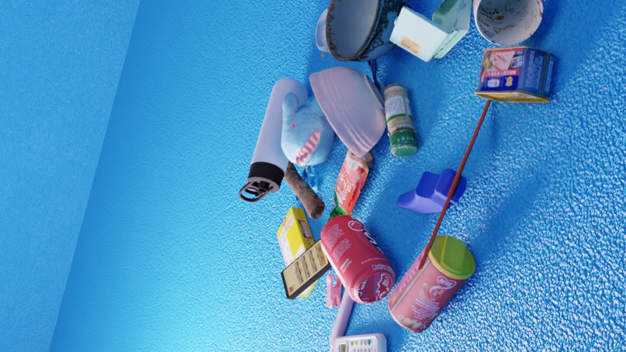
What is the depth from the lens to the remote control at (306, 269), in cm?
120.3
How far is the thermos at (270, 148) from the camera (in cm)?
133.4
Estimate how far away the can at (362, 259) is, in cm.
107.1
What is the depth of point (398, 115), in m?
1.04
